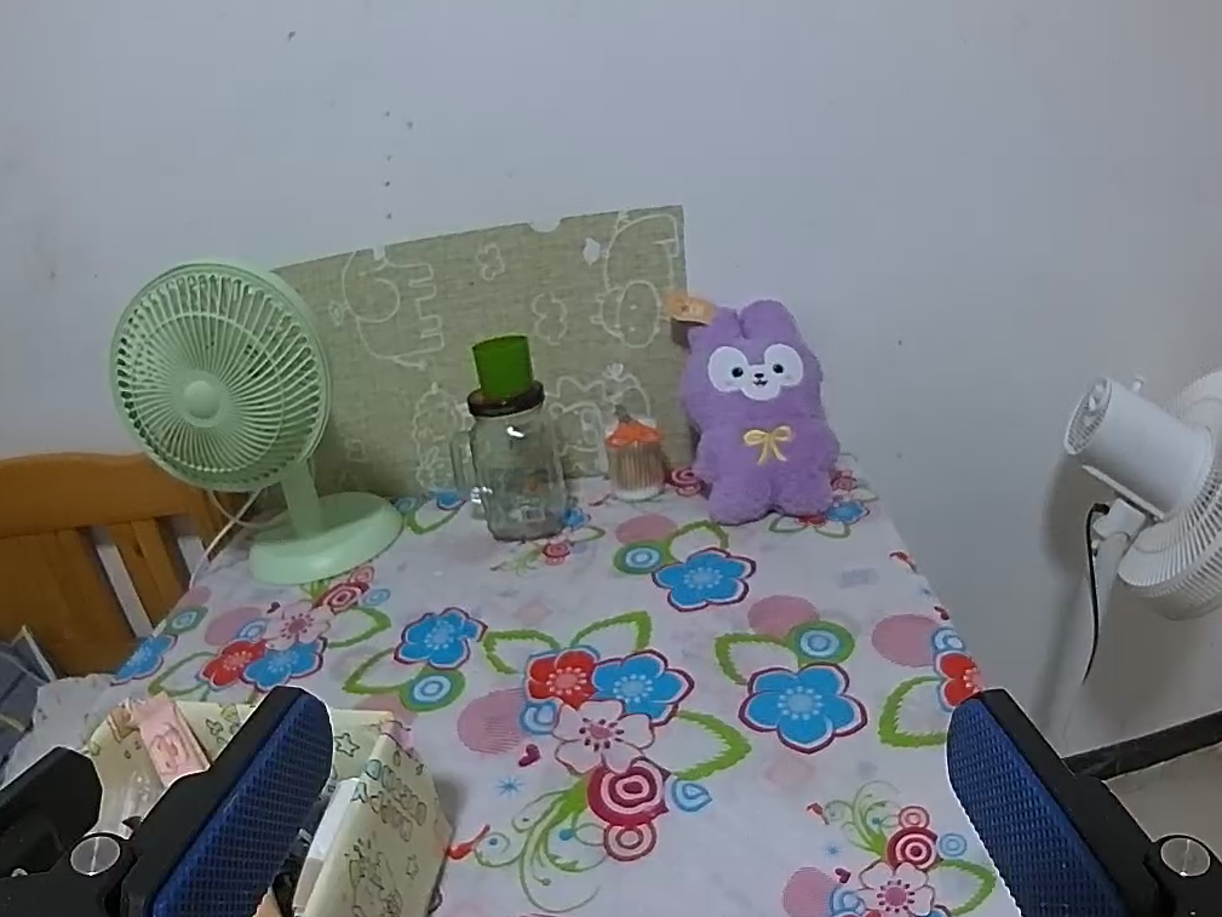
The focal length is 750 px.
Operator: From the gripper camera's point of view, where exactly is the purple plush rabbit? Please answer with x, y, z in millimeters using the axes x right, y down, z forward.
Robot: 117, -63, 686
